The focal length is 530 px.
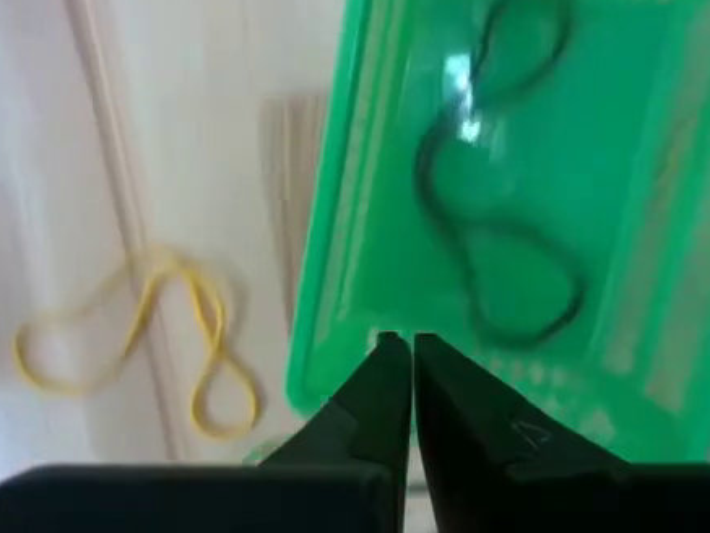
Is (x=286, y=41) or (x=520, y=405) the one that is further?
(x=286, y=41)

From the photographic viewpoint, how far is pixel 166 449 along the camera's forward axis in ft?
0.685

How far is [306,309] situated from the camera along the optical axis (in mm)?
191

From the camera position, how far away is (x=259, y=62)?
181 mm

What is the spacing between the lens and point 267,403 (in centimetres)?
20.2

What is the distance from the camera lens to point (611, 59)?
17.1 cm

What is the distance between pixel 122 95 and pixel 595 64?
0.163m

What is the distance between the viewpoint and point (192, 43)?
0.596 feet

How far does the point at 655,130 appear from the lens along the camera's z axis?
6.86 inches

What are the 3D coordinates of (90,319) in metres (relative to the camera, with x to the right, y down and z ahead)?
(-0.101, 0.020, 0.202)

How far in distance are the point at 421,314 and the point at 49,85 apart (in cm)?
15.6

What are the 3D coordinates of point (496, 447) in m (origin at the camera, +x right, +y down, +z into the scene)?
(0.017, 0.021, 0.062)

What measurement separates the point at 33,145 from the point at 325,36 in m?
0.113

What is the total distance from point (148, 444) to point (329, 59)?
16.2cm

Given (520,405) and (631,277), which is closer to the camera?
(520,405)

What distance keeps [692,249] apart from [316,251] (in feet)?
0.432

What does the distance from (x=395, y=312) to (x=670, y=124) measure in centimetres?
11.3

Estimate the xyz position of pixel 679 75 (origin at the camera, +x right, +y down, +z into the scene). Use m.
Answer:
(0.108, -0.063, 0.171)

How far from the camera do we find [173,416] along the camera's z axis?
0.677 ft

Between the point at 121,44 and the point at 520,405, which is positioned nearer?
the point at 520,405

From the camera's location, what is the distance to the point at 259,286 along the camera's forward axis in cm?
19.5
